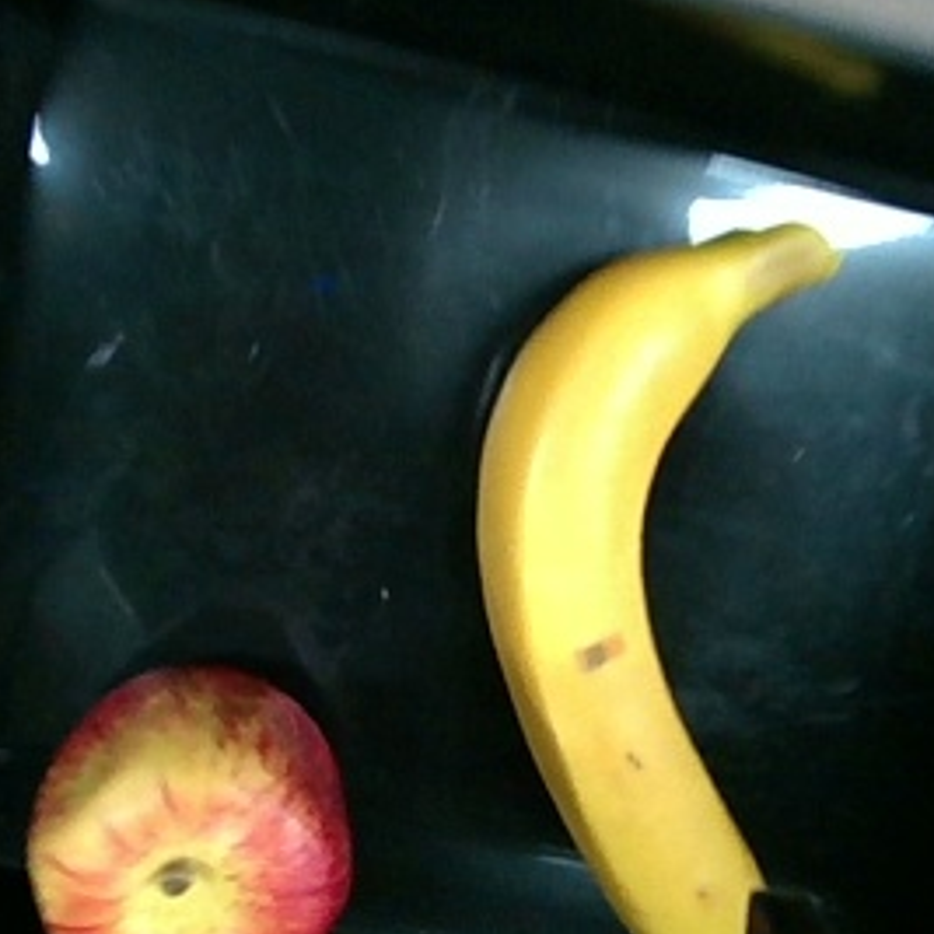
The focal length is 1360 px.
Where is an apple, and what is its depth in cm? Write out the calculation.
Pixel: (190, 823)
Edges: (29, 846), (348, 846)
Apparent size = 348 - 29 = 319 px
Actual size: about 6.6 cm
Distance from the camera = focal length * actual size / apparent size = 1360 * 6.6 / 319 = 28.1 cm
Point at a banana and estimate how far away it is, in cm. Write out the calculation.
Pixel: (603, 383)
Edges: (595, 875), (673, 251)
Apparent size = sqrt((673 - 595)^2 + (875 - 251)^2) = 629 px
Actual size: about 14.4 cm
Distance from the camera = focal length * actual size / apparent size = 1360 * 14.4 / 629 = 31.1 cm
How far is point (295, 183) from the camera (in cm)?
32.0
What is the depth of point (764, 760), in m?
0.347
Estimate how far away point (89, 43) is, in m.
0.313
